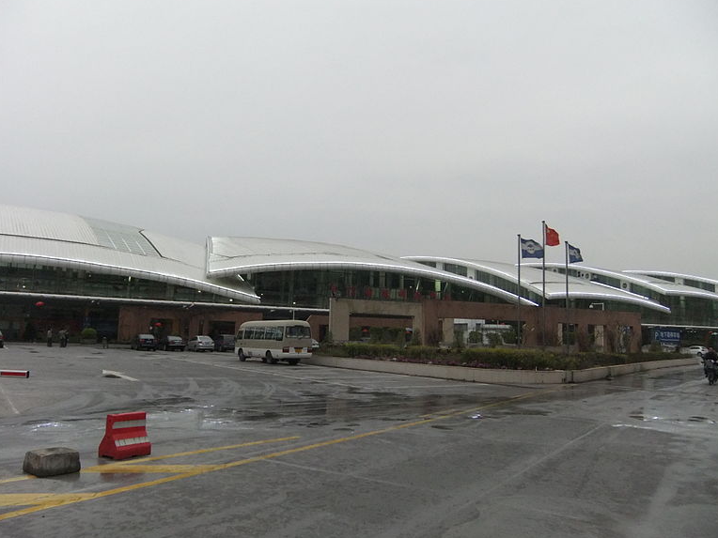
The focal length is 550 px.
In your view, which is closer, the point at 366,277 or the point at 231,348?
the point at 231,348

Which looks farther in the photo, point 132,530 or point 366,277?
point 366,277

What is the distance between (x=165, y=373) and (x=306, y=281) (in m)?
36.2

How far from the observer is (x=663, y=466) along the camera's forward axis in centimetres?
801

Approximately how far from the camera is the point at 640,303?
76.5 meters

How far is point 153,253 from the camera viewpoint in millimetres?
57164

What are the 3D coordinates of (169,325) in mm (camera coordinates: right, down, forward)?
(-19546, 5833, 56787)

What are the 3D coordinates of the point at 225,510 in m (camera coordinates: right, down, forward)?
(-1.31, 2.37, 5.40)

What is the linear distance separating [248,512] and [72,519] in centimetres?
158

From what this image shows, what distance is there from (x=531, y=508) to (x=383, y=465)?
2.32 meters

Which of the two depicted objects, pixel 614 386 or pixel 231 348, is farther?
pixel 231 348

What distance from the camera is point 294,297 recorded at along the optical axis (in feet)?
191

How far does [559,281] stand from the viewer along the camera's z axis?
78.0 metres

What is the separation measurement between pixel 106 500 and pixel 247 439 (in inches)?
140

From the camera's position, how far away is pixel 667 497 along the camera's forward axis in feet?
20.8

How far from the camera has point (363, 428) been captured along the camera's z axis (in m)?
10.6

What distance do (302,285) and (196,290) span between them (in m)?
11.0

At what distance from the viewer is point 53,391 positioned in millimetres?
14974

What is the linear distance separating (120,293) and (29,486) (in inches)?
1897

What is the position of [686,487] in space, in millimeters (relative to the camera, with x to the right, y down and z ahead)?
(4020, 2690, 6804)

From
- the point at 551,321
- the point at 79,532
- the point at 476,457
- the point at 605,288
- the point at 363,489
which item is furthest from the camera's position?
the point at 605,288

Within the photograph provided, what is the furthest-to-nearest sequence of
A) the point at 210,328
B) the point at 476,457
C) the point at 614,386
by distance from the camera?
1. the point at 210,328
2. the point at 614,386
3. the point at 476,457

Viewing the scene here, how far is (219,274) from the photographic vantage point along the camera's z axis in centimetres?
5484
